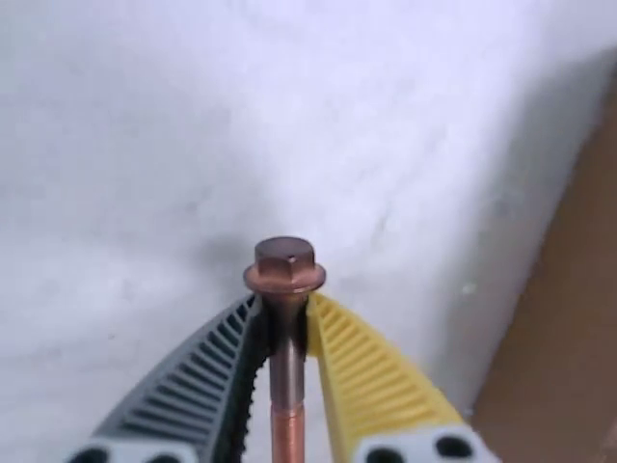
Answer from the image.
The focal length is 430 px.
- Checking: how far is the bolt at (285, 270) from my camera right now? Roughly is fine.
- 0.11 meters
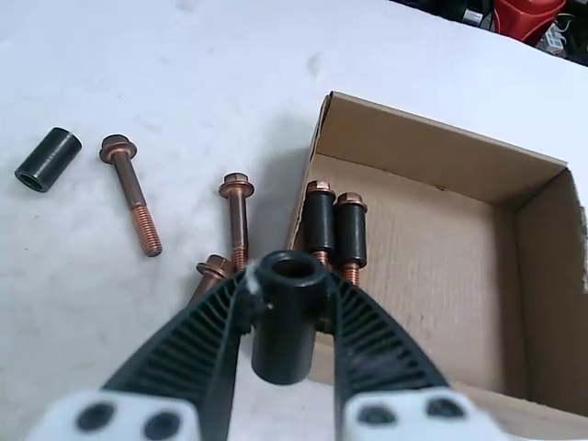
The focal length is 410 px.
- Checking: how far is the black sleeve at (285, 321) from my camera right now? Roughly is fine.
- 0.12 meters
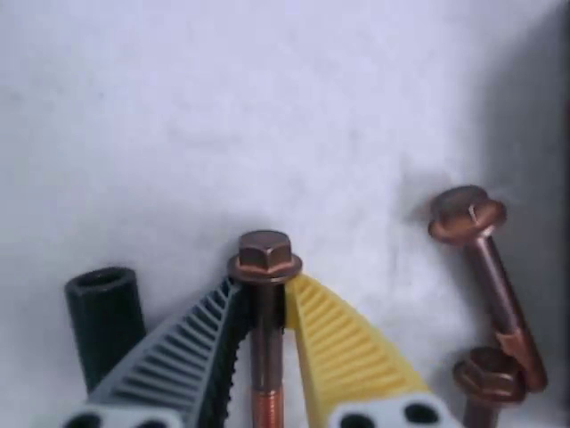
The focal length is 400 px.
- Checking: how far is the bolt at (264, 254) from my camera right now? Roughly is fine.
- 0.11 meters
